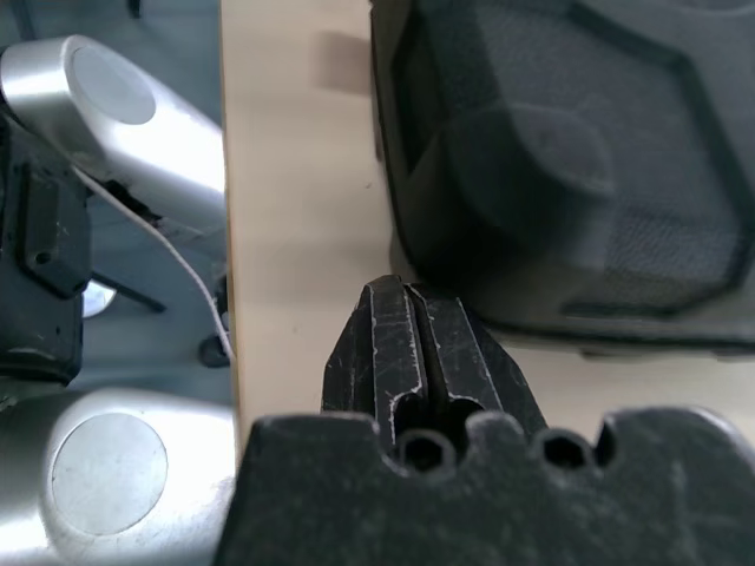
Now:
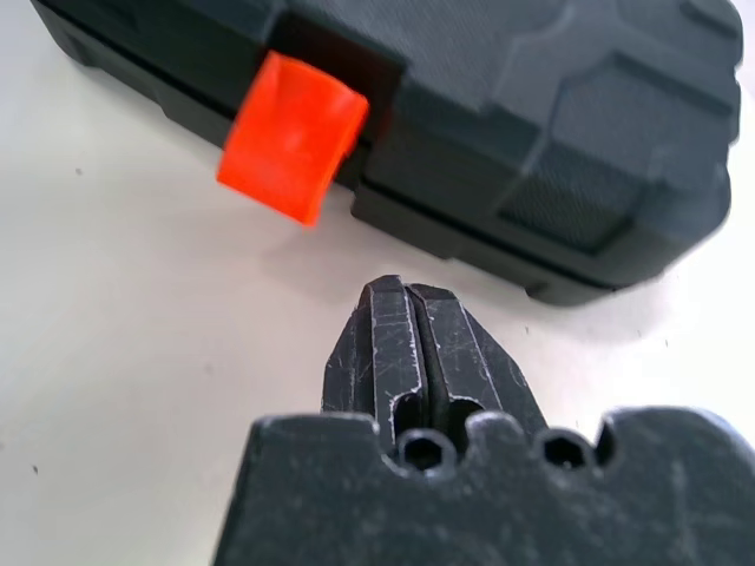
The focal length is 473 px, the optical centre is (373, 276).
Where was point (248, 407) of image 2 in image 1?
hidden
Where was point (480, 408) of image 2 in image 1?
on the gripper
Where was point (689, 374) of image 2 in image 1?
out of view
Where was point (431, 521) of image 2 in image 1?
on the gripper
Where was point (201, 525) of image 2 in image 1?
out of view
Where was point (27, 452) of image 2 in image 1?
hidden
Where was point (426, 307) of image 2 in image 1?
on the gripper
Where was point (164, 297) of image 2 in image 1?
hidden
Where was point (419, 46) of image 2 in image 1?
out of view
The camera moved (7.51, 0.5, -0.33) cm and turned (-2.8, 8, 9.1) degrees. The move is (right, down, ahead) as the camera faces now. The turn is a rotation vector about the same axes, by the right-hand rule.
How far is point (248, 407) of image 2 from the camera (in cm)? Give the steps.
Match in image 1: hidden, so can't triangulate
Depth by eye: about 14.3 cm
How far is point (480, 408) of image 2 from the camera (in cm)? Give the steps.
Match in image 1: it moves with the camera, so can't triangulate
Depth by eye: about 6.1 cm
